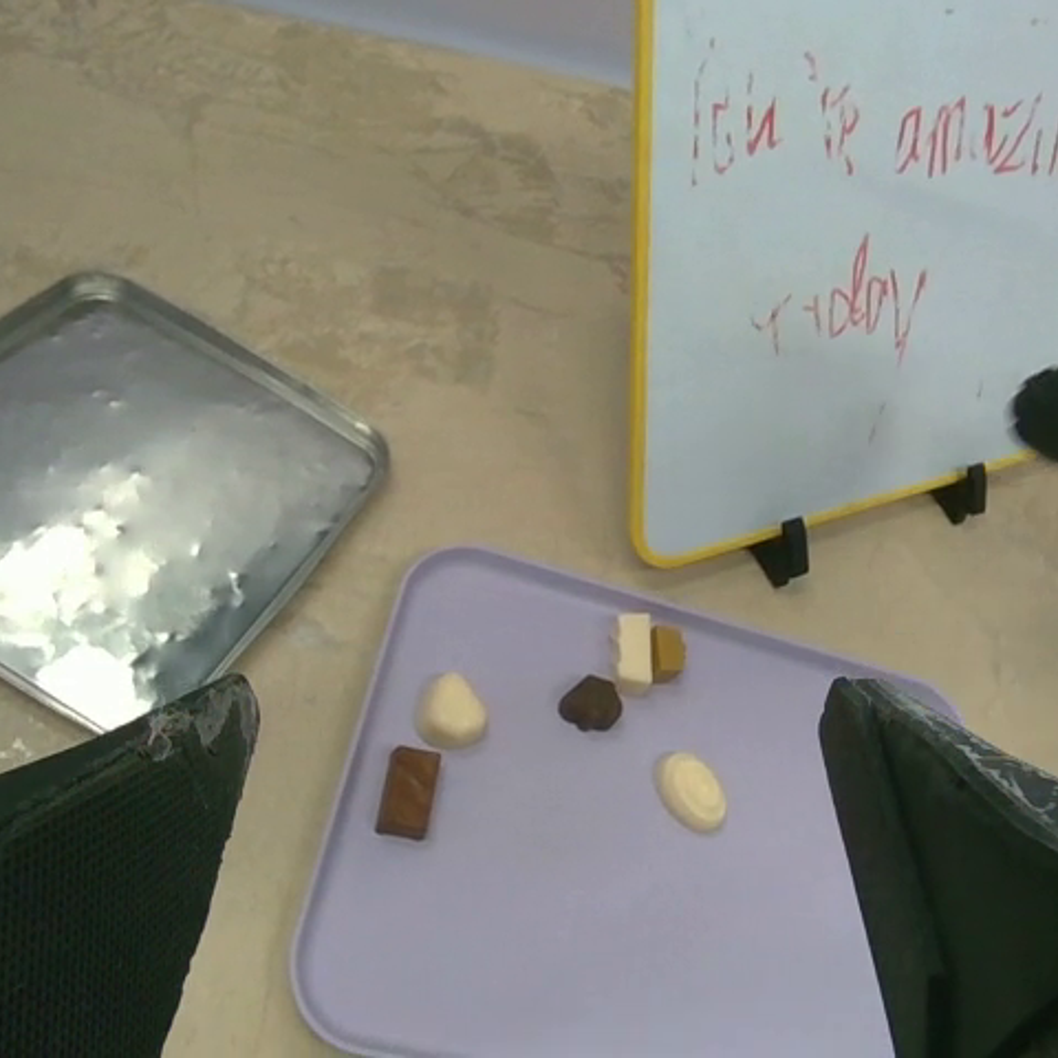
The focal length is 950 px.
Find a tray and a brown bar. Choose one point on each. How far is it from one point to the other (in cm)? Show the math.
Tray: at (91, 494), depth ≈ 41.5 cm
Brown bar: at (411, 787), depth ≈ 38.4 cm
Gap in the image plane ≈ 19.1 cm
Depth gap = 41.5 − 38.4 = 3.1 cm
Straight-line distance = √(gap in the image plane² + depth gap²) = √(19.1² + 3.1²) = 19.3 cm
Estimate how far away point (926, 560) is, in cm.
56.8
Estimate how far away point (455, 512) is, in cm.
47.6
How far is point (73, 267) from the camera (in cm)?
47.2
